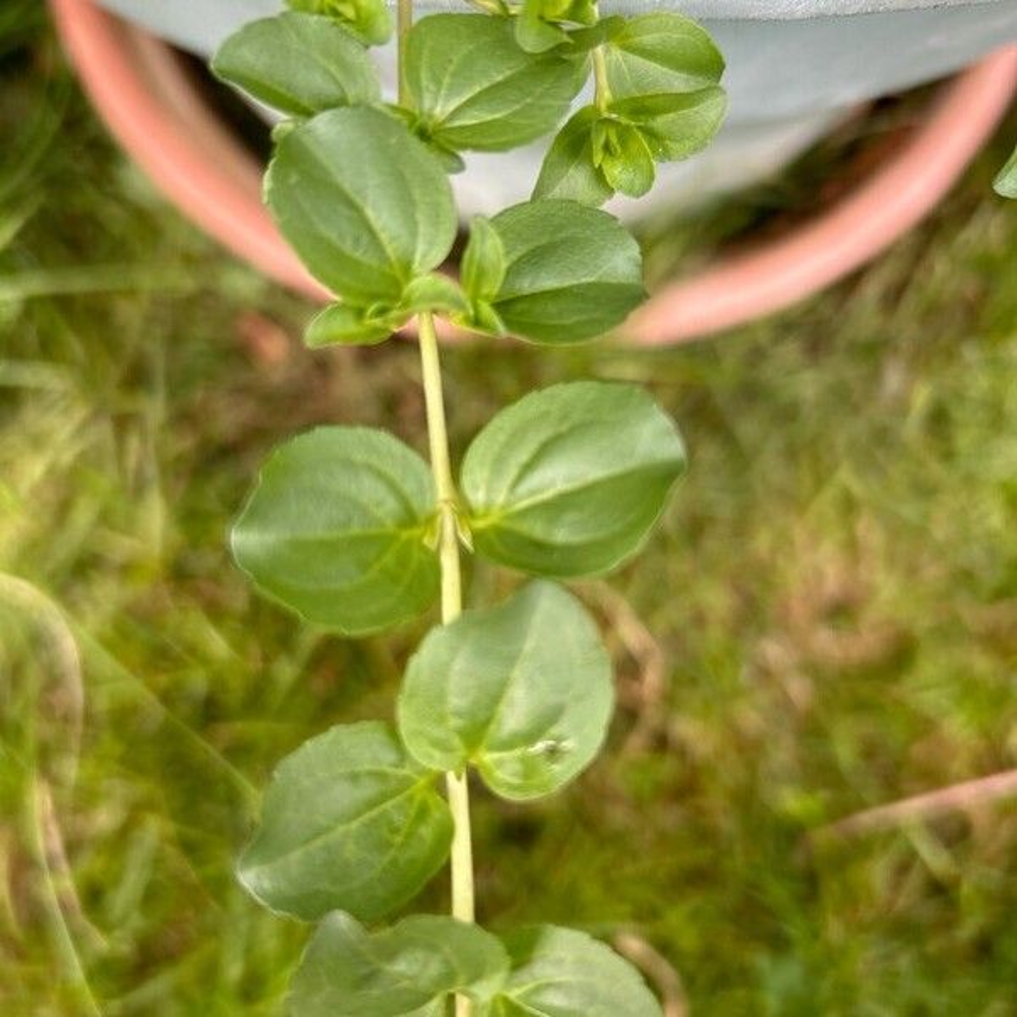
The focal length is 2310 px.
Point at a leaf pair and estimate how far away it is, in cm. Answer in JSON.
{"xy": [511, 504], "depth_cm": 23.2}
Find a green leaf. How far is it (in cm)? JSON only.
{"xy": [570, 478], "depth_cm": 22.8}
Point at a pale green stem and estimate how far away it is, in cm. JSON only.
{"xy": [600, 80], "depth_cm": 23.6}
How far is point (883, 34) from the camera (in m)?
0.250
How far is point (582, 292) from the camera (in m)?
0.230
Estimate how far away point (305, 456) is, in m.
0.226
